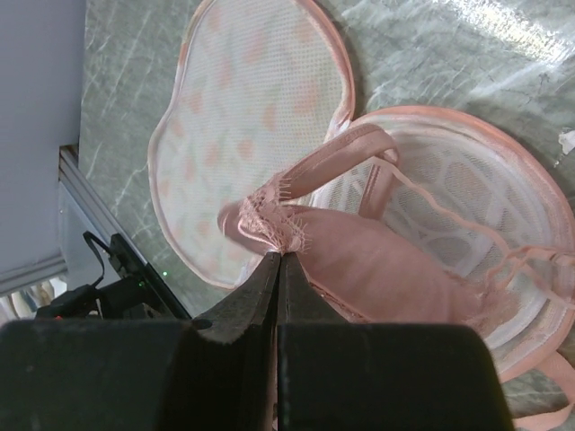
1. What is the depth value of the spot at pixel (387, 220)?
From the viewpoint of this photo, the spot at pixel (387, 220) is 0.256 metres away.
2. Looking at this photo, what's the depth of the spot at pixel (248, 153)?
The spot at pixel (248, 153) lies at roughly 0.325 metres from the camera.
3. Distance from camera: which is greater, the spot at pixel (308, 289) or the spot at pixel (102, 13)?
From the camera's viewpoint, the farther of the spot at pixel (308, 289) and the spot at pixel (102, 13) is the spot at pixel (102, 13).
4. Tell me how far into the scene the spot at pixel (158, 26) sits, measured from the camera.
The distance between the camera and the spot at pixel (158, 26) comes out to 0.358 metres.
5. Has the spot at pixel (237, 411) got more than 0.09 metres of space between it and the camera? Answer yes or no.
No.
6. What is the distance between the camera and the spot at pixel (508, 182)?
Relative to the camera, the spot at pixel (508, 182) sits at a depth of 0.183 metres.
